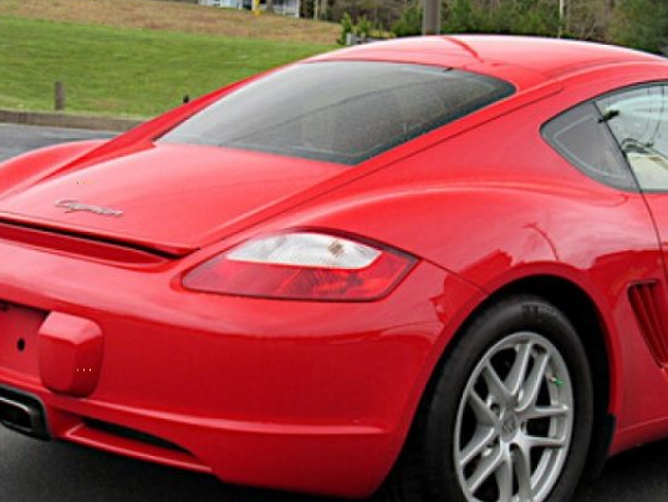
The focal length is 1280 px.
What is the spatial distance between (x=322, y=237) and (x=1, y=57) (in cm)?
4245

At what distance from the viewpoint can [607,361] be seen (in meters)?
3.63

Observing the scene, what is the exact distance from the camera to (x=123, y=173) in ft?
12.4

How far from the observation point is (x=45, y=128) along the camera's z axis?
17.8 metres

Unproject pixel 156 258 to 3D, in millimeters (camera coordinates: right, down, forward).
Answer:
(-445, 18, 3263)

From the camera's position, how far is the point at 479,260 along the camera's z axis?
10.7 feet

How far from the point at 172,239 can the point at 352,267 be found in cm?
48

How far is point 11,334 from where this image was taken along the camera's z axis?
3437 mm

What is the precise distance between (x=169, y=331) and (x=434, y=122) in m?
1.09

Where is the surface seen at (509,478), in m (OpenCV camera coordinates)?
(0.47, 0.61, 3.41)

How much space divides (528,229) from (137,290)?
1.04 m

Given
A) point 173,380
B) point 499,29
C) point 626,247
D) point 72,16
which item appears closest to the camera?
point 173,380

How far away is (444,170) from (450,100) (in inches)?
16.5

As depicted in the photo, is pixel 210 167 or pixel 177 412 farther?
pixel 210 167

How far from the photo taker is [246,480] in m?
3.12

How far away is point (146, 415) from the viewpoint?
314cm

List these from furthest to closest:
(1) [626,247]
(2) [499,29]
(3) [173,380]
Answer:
(2) [499,29], (1) [626,247], (3) [173,380]

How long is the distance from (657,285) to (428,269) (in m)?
0.92

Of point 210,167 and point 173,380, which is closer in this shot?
point 173,380

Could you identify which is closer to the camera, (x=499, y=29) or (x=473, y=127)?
(x=473, y=127)

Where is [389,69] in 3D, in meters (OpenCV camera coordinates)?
(0.19, -0.61, 4.25)

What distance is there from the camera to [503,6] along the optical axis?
44326 mm

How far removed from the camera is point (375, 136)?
372cm
